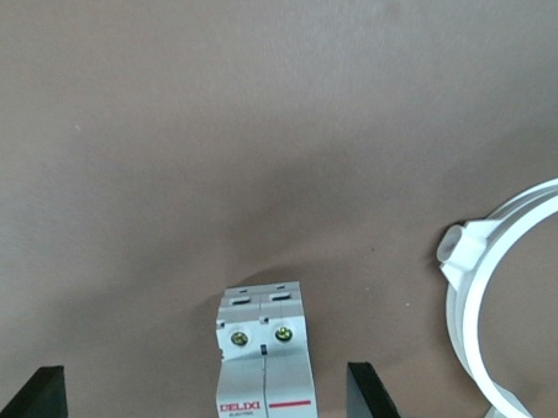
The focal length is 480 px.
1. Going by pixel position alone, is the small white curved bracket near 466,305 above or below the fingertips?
In the image, the small white curved bracket near 466,305 is above the fingertips.
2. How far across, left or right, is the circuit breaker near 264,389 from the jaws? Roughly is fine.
Looks like 2 cm to the right.
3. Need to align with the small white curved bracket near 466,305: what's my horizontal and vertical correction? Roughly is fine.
I'd say 11 cm to the right and 1 cm up.
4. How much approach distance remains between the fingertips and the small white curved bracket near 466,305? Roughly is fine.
It's 4 cm.
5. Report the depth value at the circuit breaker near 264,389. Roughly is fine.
Roughly 17 cm from the viewpoint.
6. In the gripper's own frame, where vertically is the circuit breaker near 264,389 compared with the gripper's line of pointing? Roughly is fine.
Around 1 cm down, I think.
